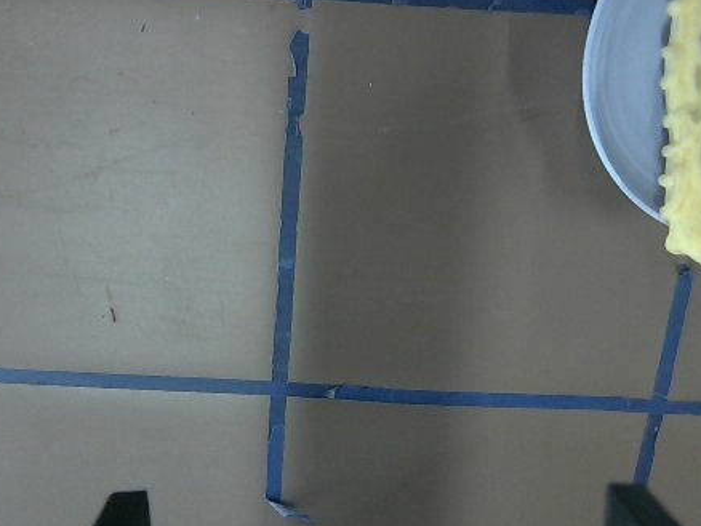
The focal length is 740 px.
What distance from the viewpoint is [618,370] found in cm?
47.5

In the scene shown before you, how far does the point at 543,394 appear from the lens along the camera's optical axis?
1.567 feet

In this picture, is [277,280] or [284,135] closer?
[284,135]

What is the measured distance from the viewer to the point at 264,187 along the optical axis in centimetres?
42.3

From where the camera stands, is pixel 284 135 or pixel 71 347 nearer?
pixel 284 135

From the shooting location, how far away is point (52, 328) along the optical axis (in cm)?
44.3

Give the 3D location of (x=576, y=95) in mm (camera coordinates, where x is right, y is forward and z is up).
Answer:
(126, 419, 94)

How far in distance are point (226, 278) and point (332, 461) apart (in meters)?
0.141

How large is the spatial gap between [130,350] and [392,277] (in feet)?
0.546

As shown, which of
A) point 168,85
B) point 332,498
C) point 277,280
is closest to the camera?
point 168,85

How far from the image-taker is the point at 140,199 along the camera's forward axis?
421 millimetres

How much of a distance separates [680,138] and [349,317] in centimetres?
21.0

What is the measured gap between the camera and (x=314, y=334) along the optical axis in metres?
0.455

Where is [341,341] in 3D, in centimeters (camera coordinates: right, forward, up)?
(-0.6, 45.8, -4.8)

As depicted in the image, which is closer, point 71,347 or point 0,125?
point 0,125

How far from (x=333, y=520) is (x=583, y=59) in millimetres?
326

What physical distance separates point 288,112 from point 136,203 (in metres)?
0.102

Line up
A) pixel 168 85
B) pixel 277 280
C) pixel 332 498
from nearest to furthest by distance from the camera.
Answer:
pixel 168 85 < pixel 277 280 < pixel 332 498

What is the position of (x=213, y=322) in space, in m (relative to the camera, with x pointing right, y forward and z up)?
(-0.083, 0.448, -0.036)

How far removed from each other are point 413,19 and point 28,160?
0.228 metres

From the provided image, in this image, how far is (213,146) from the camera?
0.413m

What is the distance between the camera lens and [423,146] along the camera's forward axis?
16.59 inches

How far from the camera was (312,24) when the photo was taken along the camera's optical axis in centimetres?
39.5
